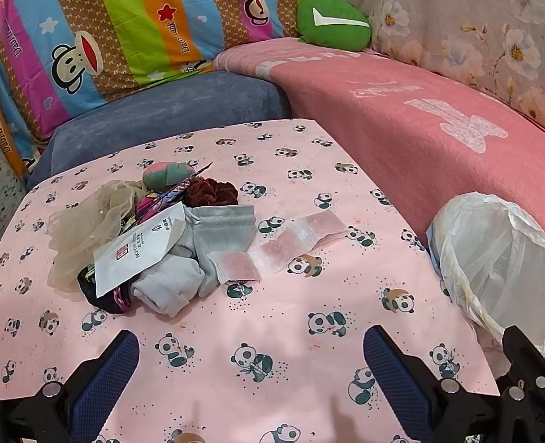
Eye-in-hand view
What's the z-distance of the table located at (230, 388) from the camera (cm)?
19.1 cm
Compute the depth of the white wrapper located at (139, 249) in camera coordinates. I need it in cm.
23.3 cm
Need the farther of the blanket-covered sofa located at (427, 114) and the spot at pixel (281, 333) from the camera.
the blanket-covered sofa located at (427, 114)
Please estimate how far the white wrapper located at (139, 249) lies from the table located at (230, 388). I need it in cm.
14.8 cm
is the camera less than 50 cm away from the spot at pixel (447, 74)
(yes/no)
no
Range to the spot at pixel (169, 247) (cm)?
23.6 cm
